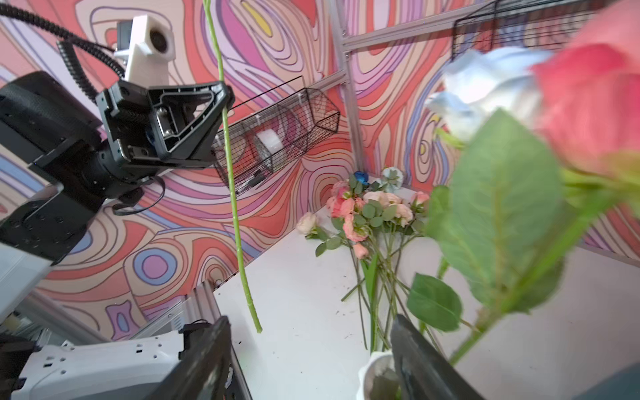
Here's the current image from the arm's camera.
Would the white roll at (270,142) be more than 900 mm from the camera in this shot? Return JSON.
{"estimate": false}
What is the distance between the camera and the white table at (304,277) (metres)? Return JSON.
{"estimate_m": 0.637}
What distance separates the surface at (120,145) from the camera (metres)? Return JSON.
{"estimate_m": 0.192}
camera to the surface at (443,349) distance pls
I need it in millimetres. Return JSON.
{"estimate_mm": 421}
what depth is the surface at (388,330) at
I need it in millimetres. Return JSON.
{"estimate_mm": 471}
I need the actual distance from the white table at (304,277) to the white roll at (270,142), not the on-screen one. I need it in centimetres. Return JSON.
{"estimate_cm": 35.8}
